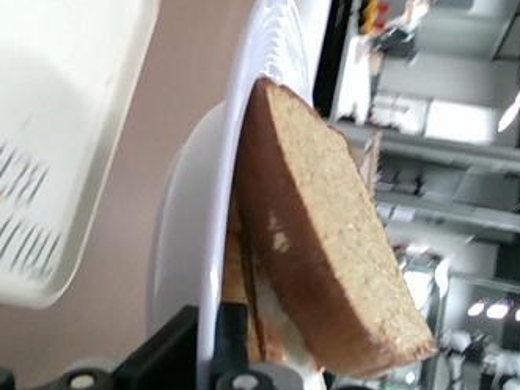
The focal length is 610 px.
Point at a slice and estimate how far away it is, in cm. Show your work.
Position in the image: (318, 235)
Edge pixels: (251, 92), (378, 375)
Span in pixels = sqrt((378 - 251)^2 + (375 - 92)^2) = 310 px
True span: about 8.3 cm
Depth = focal length * true span / span in pixels = 610 * 8.3 / 310 = 16.3 cm
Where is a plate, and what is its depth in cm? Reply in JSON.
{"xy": [184, 277], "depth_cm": 16.5}
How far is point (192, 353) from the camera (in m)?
0.14
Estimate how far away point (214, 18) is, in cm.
68.4
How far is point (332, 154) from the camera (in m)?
0.20
